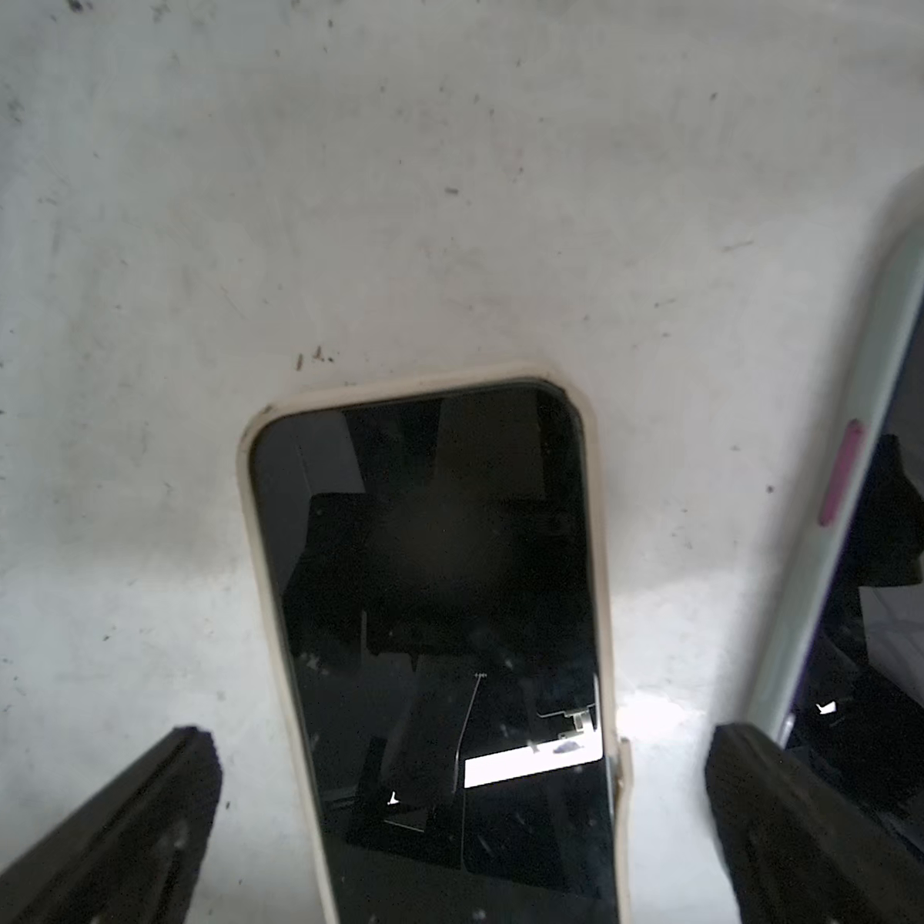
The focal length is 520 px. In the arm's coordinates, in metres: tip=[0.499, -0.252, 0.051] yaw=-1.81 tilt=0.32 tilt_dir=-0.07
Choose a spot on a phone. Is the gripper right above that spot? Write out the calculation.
Phone: at (424, 514)
Going straight down, the gripper lands at: (466, 668)
Error right in the image ≈ -0.009 m
Error up in the image ≈ 0.036 m
Image right, in the arm's axes = (cos(yaw), sin(yaw)) = (cos(-1.81), sin(-1.81)) = (-0.237, -0.972)
Image up, in the arm's axes = (-sin(yaw), cos(yaw)) = (0.972, -0.237)
Move = error right × image right + error up × image up = -0.009 × (-0.237, -0.972) + 0.036 × (0.972, -0.237) = (0.037, 0.000) m
New position = tip + move = (0.499, -0.252) + (0.037, 0.000) = (0.536, -0.252) m
Length of the move = √(0.037² + 0.000²) = 0.037 m
Lined up (within 0.02 m)? 0.037 ≥ 0.02, so no
